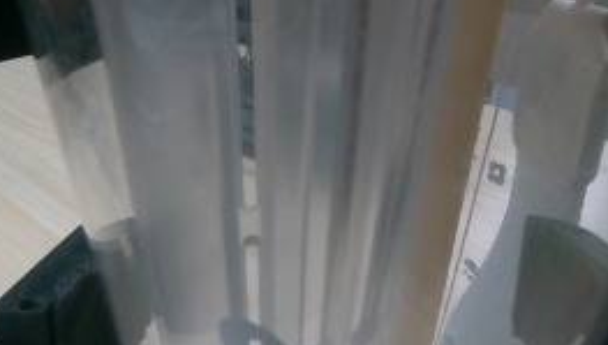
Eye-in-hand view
[INFO] point (49, 327) camera range: 2.4 inches
[INFO] camera-nearest of point (45, 281) and point (5, 137): point (45, 281)
[INFO] closer one (point (17, 153), point (17, 325)): point (17, 325)
[INFO] point (52, 267) camera depth: 2.8 inches
[INFO] point (5, 209) z-depth: 12.1 inches
[INFO] straight-line distance point (49, 327) to point (52, 267): 0.5 inches
